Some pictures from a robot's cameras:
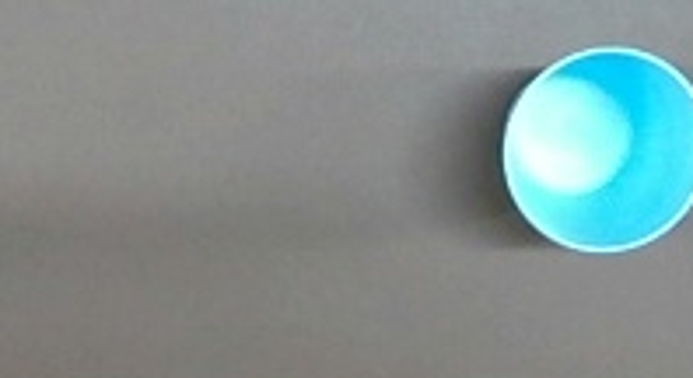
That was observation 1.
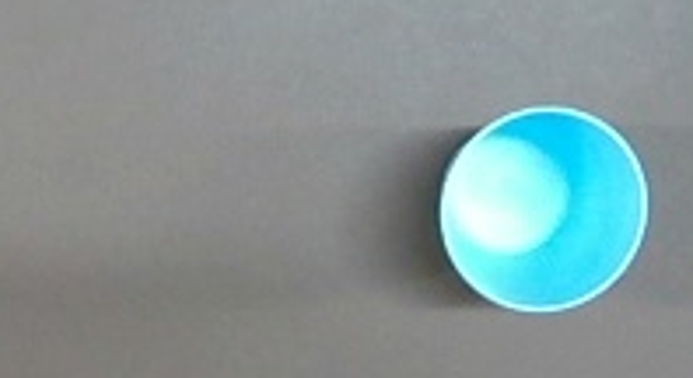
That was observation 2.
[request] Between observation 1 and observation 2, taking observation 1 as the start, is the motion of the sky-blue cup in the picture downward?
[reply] Yes
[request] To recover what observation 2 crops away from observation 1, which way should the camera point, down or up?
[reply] Down
